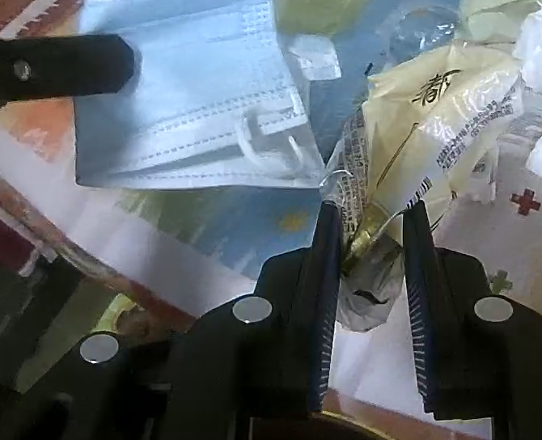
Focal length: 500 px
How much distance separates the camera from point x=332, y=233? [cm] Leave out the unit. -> 11.0
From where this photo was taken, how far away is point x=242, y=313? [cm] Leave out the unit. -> 8.7
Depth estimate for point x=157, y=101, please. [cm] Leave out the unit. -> 16.2
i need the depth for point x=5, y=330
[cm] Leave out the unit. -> 94.4
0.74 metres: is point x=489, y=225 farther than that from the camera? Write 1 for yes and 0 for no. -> 0
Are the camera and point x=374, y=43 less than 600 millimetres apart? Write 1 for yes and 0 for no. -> 1
